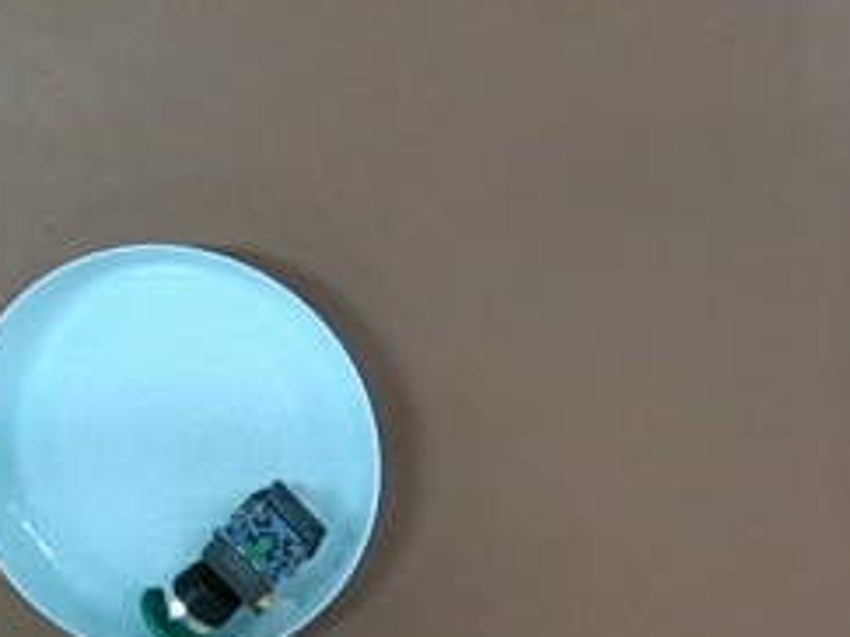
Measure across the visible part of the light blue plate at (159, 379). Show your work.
Physical span ≈ 18.5 cm
Edges: (16, 301), (323, 608)
Apparent span = √((323 - 16)² + (608 - 301)²) = 434 px
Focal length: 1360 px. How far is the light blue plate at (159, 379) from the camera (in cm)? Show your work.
Depth = focal length · physical span / apparent span = 1360 · 18.5 / 434 = 58.0 cm
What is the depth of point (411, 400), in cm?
58.6
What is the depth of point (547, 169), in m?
0.565
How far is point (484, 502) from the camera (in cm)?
59.2
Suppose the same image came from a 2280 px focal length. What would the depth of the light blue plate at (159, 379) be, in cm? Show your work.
Depth = focal length · physical span / apparent span = 2280 · 18.5 / 434 = 97.2 cm
